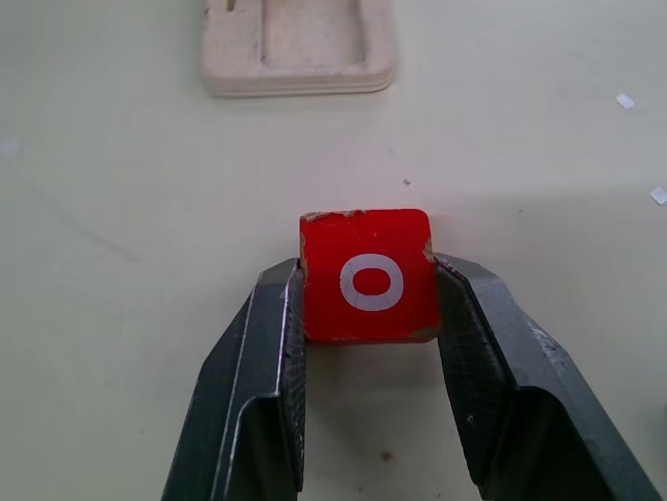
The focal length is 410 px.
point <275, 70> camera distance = 0.128 m
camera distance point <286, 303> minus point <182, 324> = -0.031 m
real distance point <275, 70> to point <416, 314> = 0.088 m
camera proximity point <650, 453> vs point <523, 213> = point <650, 453>
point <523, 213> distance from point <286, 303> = 0.080 m
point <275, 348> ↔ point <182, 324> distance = 0.051 m
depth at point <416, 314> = 0.091 m
